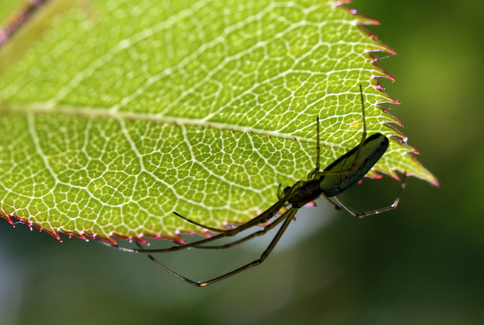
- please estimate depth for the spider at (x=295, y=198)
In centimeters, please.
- About 4.6 cm.
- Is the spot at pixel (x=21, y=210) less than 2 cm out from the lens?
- No.
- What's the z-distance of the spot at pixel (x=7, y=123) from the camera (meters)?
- The spot at pixel (x=7, y=123) sits about 0.032 m away.
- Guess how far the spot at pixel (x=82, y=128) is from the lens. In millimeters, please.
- That's 34 mm.
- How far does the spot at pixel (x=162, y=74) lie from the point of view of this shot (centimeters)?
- It's 3.3 cm away.
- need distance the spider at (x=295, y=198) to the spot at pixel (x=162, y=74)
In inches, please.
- About 0.7 in, straight-line.
